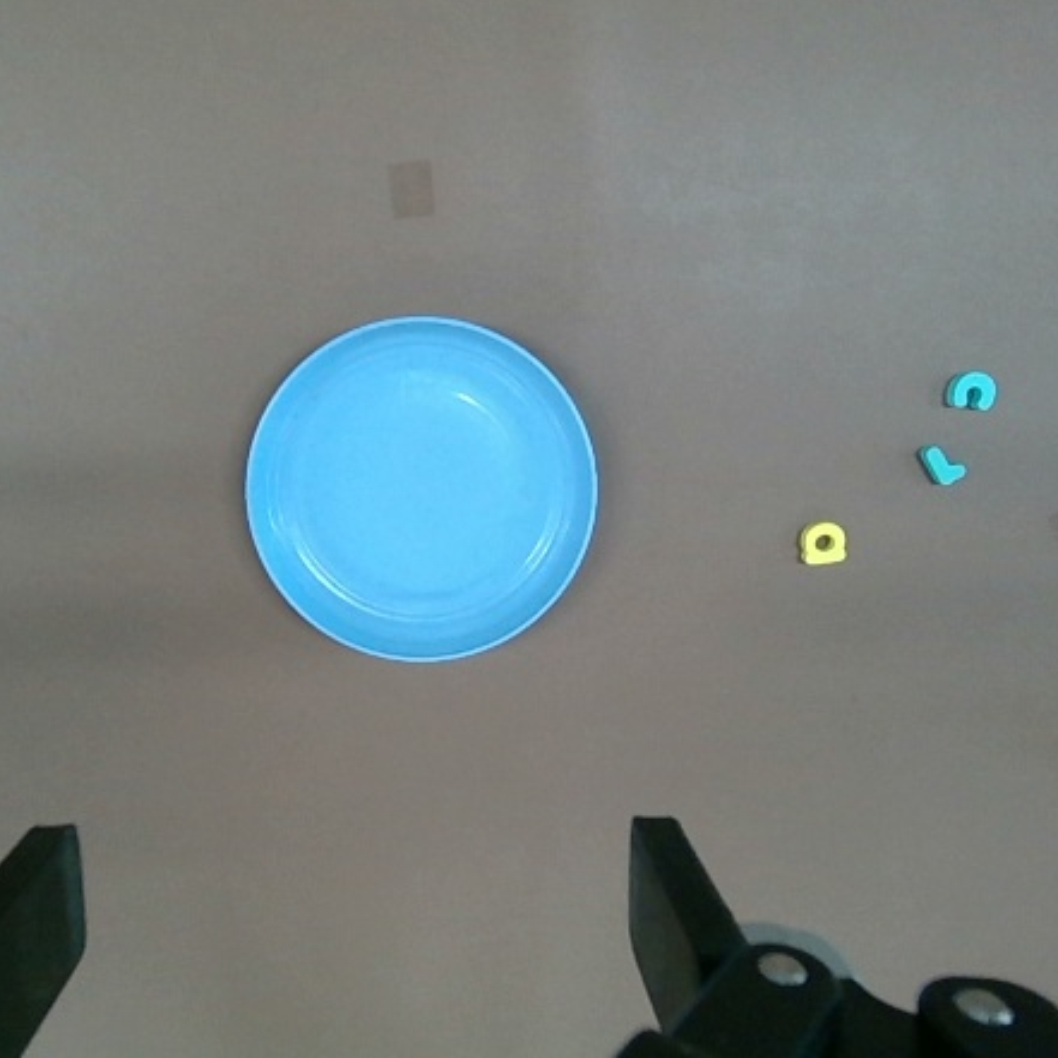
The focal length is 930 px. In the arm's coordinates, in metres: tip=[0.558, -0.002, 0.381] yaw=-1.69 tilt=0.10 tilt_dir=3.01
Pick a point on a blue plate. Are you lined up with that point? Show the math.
Blue plate: at (421, 464)
Spot straight below the gripper: (403, 473)
Offset right in the picture ≈ 0.010 m
Offset up in the picture ≈ 0.005 m
Picture right, in the arm's axes = (cos(yaw), sin(yaw)) = (cos(-1.69), sin(-1.69)) = (-0.119, -0.993)
Picture up, in the arm's axes = (-sin(yaw), cos(yaw)) = (0.993, -0.119)
Move = offset right × picture right + offset up × picture up = 0.010 × (-0.119, -0.993) + 0.005 × (0.993, -0.119) = (0.004, -0.011) m
Goal = tip + move = (0.558, -0.002) + (0.004, -0.011) = (0.562, -0.013) m
Distance to move = √(0.004² + (-0.011)²) = 0.012 m
Lined up (within 0.02 m)? 0.012 < 0.02, so yes
